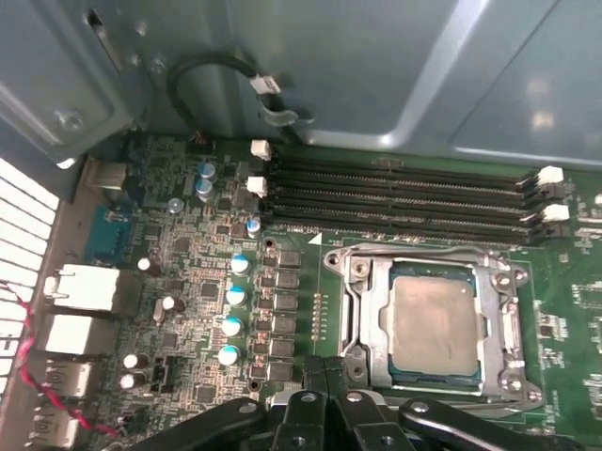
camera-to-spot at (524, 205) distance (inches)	7.6
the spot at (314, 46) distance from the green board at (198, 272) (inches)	4.4
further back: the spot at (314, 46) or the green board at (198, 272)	green board at (198, 272)
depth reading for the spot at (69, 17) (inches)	4.2
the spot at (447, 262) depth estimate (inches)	7.2
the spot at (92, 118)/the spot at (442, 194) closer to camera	spot at (92, 118)
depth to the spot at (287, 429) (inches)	3.6
